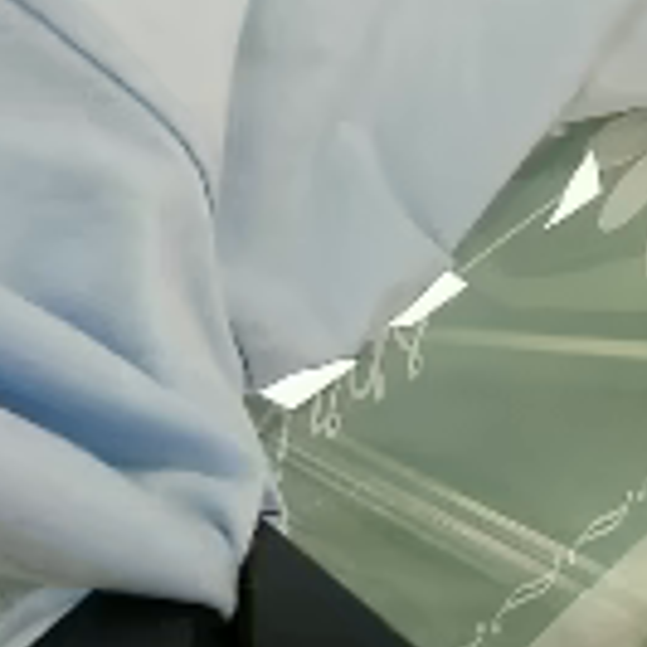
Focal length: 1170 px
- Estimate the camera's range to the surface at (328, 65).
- Approximately 264 millimeters
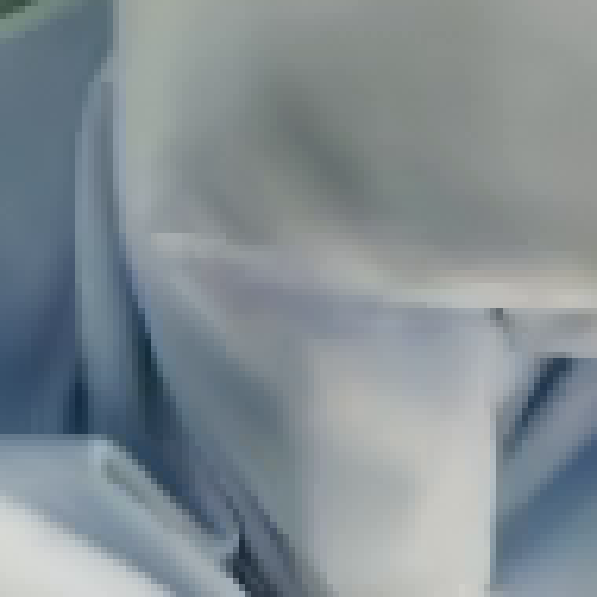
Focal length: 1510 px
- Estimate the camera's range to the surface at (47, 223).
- Approximately 151 millimeters
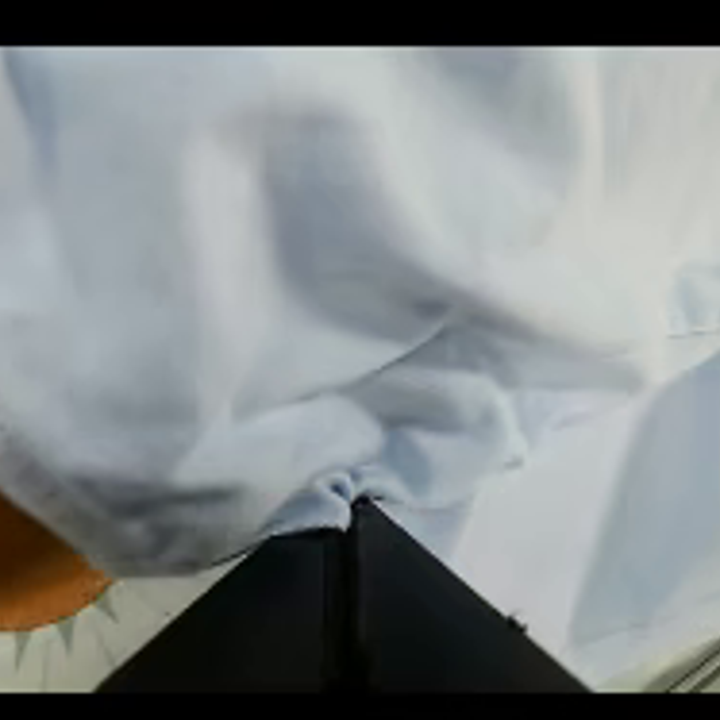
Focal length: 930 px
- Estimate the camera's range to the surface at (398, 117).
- Approximately 128 millimeters
